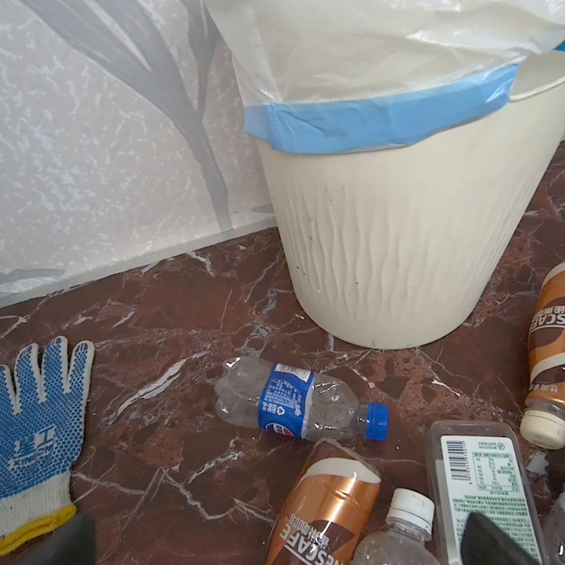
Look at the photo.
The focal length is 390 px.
If I tell someone standing where the camera is to look left of the blue-dotted glove to find the brown bottle @ (330, 502), is that correct advice?
No.
Which of the blue-dotted glove or the brown bottle @ (330, 502) could be slid right, as the camera sees it, without getting any closer to the other?
The brown bottle.
